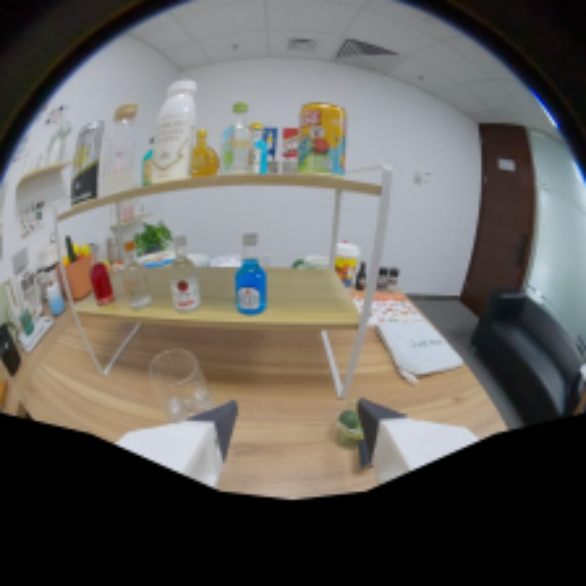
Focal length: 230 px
The depth at point (310, 380) is 0.395 metres.
The depth of point (270, 228) minus the depth of point (278, 401) comes out to 1.672 metres.
Going straight from point (283, 474) to point (113, 231) covers 1.639 metres.
Measured from the camera, the farther of point (283, 474) and point (158, 281) is point (158, 281).
The distance from point (278, 401) to point (409, 391) is 0.245 metres.
By my estimate, point (113, 231) is 1.135 metres from the camera.
By my estimate, point (409, 391) is 0.366 metres from the camera.
